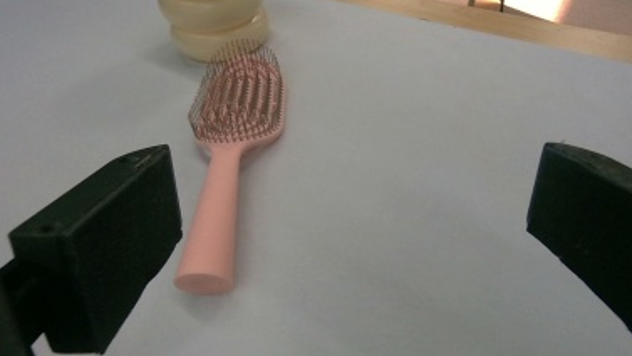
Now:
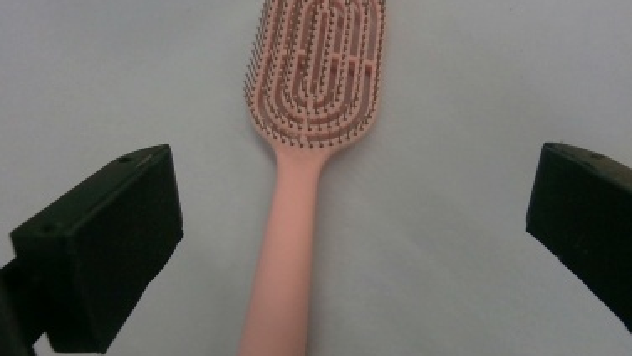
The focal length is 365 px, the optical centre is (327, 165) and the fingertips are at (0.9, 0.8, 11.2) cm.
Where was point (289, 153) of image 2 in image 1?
[219, 146]
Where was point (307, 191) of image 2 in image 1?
[232, 162]
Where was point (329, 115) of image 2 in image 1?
[247, 127]
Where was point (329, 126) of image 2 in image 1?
[247, 131]
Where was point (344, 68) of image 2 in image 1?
[257, 104]
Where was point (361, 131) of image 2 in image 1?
[270, 133]
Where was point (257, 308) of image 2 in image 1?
[195, 235]
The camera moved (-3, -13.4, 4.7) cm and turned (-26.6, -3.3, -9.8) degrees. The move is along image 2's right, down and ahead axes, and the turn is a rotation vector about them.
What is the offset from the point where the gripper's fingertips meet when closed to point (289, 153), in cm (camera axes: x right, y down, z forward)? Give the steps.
In image 1: (219, 146)
Lens distortion: small
Without the rotation = (219, 146) rotated by (26.6, 3.3, 9.8) degrees = (248, -60)
Shift in y = -60 - 153 = -213 px
Pixels from centre = -60 - 165 = -225 px
Depth = (focal length * move down - pixels from centre * move ahead) / shift = (365 * (-13.4) - (-225) * 4.7) / (-213) = (-4891 - (-1057.5)) / (-213) = -3833.5 / (-213) = 18.0 cm
Right of the camera = (x - centre x) * depth / focal length = (289 - 327) * 18.0 / 365 = -1.9 cm
Down from the camera = (y - centre y) * depth / focal length = (153 - 165) * 18.0 / 365 = -0.6 cm
Offset = (right, down, depth) - fingertips = (-1.9, -0.6, 18.0) - (0.9, 0.8, 11.2) = (-2.8, -1.4, 6.8) cm
Between the fingers? no
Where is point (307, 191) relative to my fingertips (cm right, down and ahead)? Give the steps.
In image 1: (232, 162)
Lens distortion: small
Without the rotation = (232, 162) rotated by (26.6, 3.3, 9.8) degrees = (261, -37)
Shift in y = -37 - 191 = -228 px
Pixels from centre = -37 - 165 = -202 px
Depth = (focal length * move down - pixels from centre * move ahead) / shift = (365 * (-13.4) - (-202) * 4.7) / (-228) = (-4891 - (-949.4)) / (-228) = -3941.6 / (-228) = 17.3 cm
Right of the camera = (x - centre x) * depth / focal length = (307 - 327) * 17.3 / 365 = -0.9 cm
Down from the camera = (y - centre y) * depth / focal length = (191 - 165) * 17.3 / 365 = 1.2 cm
Offset = (right, down, depth) - fingertips = (-0.9, 1.2, 17.3) - (0.9, 0.8, 11.2) = (-1.8, 0.4, 6.1) cm
Between the fingers? no
